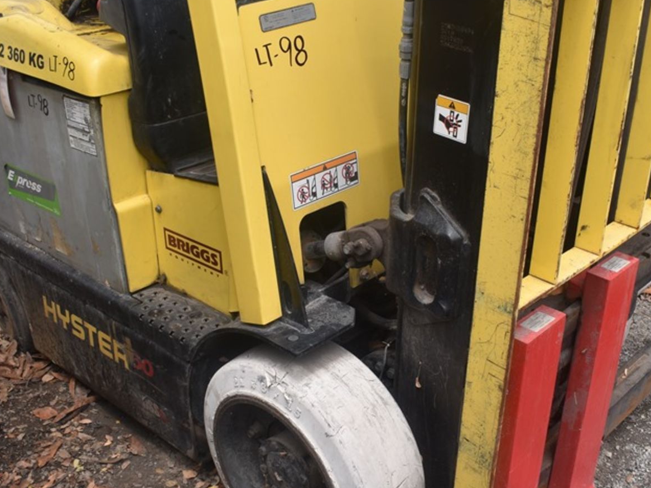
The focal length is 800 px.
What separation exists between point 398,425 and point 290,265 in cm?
62

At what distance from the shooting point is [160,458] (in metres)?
3.49

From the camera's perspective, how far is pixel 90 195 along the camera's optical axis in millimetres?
3030

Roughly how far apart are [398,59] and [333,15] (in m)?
0.34

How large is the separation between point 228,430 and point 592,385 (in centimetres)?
130

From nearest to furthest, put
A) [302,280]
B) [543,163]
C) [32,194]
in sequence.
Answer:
[543,163], [302,280], [32,194]

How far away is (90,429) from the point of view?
12.1 ft

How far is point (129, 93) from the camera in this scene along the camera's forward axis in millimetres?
2806

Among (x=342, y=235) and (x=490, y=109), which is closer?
(x=490, y=109)

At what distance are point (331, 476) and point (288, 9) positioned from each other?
4.87 ft

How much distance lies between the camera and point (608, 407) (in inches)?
113

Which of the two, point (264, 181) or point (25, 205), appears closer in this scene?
point (264, 181)

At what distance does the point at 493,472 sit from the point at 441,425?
0.26 meters

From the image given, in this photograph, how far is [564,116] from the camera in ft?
6.43

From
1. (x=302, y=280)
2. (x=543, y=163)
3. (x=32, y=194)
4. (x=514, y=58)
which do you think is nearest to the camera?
(x=514, y=58)

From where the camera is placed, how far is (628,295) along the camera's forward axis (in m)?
2.57

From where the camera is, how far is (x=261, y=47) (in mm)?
2530

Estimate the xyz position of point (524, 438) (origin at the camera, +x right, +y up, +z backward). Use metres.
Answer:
(0.61, -0.59, -2.40)

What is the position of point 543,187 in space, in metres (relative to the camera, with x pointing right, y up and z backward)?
(0.58, 0.15, -2.10)

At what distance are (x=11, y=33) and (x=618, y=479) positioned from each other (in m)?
2.99

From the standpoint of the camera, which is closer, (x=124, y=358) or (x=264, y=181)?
(x=264, y=181)

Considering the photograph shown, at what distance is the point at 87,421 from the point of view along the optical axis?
12.3 feet

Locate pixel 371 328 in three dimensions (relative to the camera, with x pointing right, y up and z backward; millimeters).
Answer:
(187, -345, -3245)
